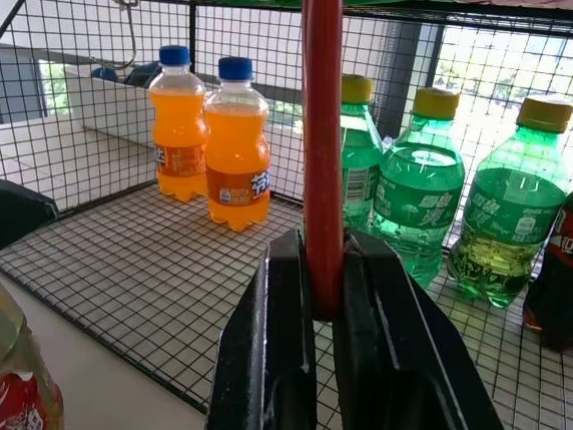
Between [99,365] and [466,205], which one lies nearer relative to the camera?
[99,365]

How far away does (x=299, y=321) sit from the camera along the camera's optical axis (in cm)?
6.3

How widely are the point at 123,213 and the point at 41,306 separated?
0.139 metres

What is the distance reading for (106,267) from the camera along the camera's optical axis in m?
0.328

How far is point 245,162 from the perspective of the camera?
0.358 metres

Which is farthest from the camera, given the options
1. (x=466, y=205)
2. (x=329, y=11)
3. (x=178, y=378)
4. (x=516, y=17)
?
(x=466, y=205)

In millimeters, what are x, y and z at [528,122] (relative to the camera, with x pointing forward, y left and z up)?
(268, -166, 63)

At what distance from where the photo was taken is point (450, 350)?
6.3 centimetres

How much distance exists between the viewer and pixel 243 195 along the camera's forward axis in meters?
0.372

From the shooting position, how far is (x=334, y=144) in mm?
71

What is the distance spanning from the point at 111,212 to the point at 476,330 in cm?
35.3

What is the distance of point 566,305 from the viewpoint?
0.898 ft

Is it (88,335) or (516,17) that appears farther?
(88,335)

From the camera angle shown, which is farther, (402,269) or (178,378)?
(178,378)

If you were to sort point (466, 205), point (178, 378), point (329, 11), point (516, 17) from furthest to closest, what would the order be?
point (466, 205) → point (178, 378) → point (516, 17) → point (329, 11)

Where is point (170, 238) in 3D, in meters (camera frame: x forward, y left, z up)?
(0.374, 0.110, -0.022)

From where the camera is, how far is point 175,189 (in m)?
0.436

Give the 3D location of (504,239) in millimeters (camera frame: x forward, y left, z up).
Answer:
(287, -159, -17)

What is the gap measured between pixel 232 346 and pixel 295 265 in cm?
1.9

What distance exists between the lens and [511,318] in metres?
0.312

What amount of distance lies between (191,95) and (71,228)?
17.5 cm

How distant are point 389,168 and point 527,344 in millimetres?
163

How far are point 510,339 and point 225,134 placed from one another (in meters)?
0.278
